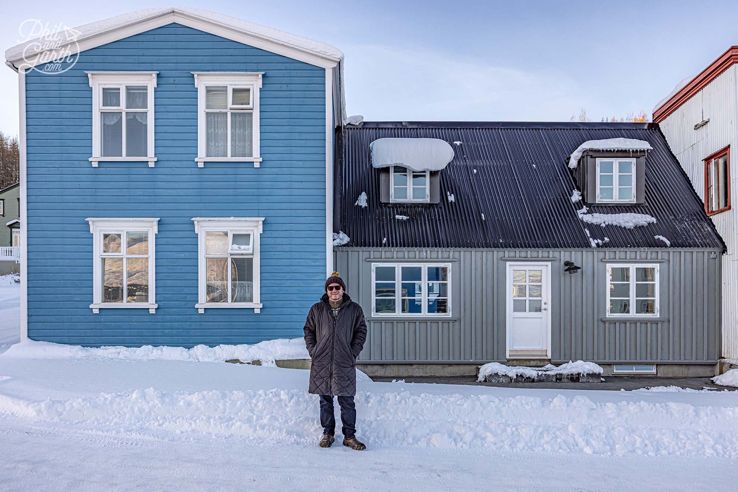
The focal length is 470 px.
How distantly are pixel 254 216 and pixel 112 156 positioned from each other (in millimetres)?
3046

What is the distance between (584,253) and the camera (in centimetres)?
1044

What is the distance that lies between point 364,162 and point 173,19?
5433 millimetres

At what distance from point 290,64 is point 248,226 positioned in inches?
131

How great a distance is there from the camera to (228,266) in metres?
9.39

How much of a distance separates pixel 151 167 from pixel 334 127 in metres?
5.18

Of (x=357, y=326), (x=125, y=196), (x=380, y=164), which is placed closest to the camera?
(x=357, y=326)

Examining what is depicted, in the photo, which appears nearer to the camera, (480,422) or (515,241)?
(480,422)

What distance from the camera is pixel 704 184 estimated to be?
11203 millimetres

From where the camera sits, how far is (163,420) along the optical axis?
5535 mm

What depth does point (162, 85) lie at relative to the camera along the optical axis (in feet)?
30.6

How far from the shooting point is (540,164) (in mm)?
12484

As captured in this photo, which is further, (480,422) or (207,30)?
(207,30)

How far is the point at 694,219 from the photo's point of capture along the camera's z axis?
11.0 m

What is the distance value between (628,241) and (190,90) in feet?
32.3

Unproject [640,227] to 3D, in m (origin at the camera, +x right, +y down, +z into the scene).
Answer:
(6.24, -0.42, 10.83)

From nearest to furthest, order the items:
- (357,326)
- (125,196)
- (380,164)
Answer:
1. (357,326)
2. (125,196)
3. (380,164)

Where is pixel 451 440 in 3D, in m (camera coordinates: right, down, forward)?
(0.89, 2.10, 5.08)

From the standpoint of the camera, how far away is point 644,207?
11289 millimetres

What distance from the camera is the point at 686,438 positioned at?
514 centimetres

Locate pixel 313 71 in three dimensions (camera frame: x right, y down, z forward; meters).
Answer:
(-1.11, -3.48, 9.39)

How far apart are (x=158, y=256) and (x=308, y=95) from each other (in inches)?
171

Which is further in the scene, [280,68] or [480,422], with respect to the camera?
[280,68]
